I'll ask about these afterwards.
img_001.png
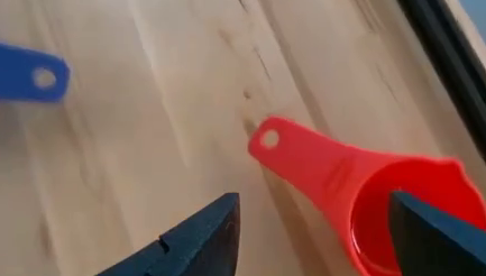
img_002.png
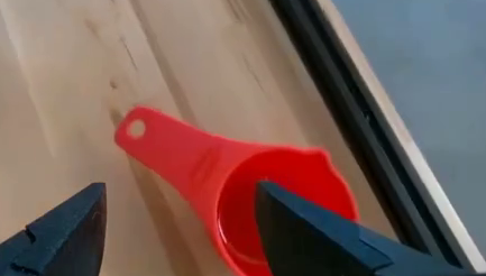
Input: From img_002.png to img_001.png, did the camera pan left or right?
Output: left
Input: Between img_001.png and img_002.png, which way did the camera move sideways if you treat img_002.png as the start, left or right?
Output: left
